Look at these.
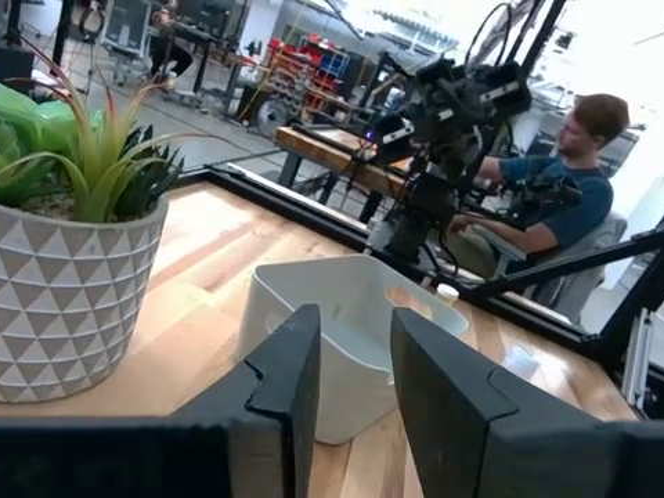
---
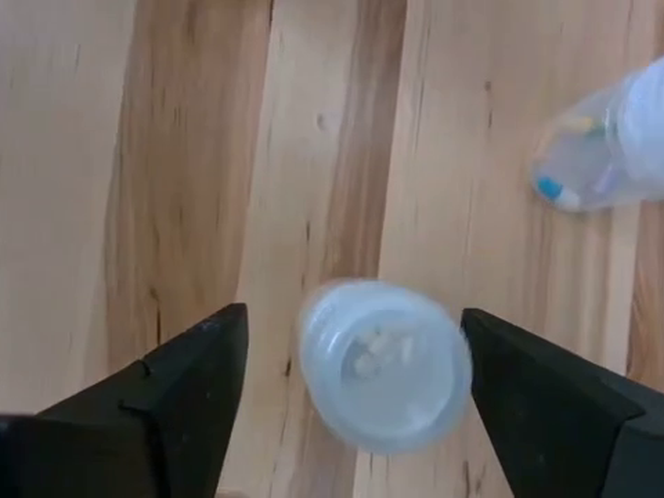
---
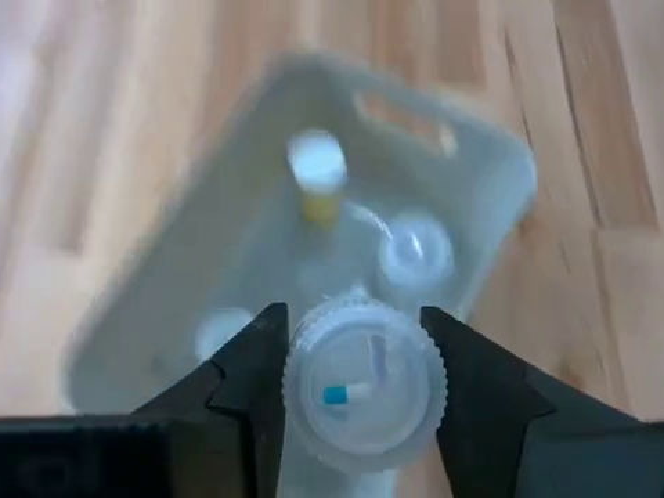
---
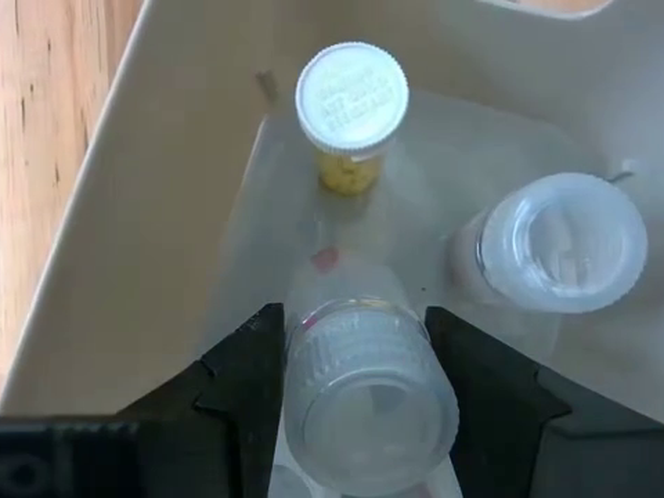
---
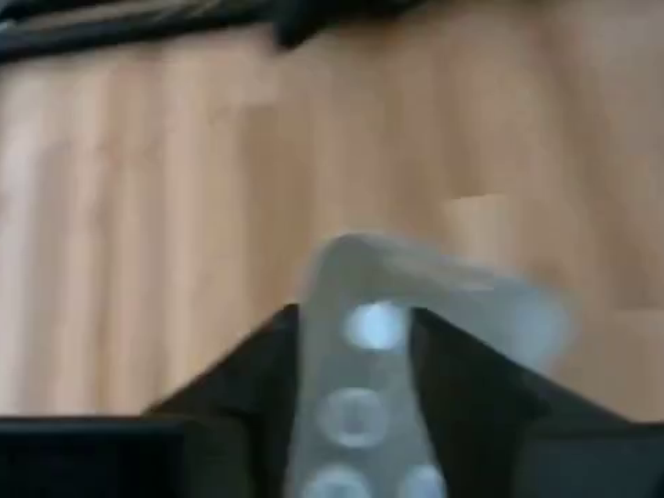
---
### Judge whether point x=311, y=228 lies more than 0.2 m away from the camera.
yes

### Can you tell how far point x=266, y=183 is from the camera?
0.35 m

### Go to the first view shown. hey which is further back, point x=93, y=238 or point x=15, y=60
point x=15, y=60

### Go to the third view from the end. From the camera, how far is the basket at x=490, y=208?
0.23 m

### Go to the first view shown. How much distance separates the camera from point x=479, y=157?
0.69 m

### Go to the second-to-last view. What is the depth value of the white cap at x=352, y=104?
0.10 m

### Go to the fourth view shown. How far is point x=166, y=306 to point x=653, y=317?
0.13 m

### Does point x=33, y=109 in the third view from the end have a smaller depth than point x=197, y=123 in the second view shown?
no

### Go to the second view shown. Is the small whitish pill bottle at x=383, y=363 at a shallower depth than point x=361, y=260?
yes

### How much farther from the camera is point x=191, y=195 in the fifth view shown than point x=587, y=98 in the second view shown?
0.21 m

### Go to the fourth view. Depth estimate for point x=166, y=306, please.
0.13 m

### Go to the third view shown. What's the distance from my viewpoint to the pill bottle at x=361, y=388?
0.08 m

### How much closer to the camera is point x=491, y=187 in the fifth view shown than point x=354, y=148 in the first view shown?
1.34 m

